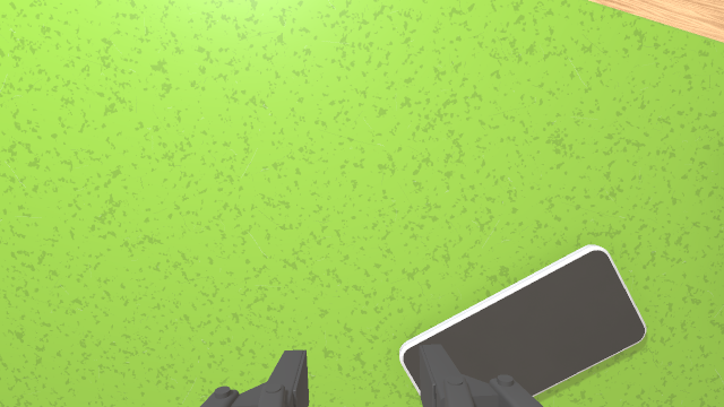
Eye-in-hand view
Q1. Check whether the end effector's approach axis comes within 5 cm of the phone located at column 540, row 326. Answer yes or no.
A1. no

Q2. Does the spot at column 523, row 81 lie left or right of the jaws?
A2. right

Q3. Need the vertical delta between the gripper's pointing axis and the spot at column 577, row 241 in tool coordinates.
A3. up 2.9 cm

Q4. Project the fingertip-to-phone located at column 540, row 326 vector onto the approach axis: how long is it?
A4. around 10.7 cm

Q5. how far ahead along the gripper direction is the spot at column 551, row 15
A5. around 11.1 cm

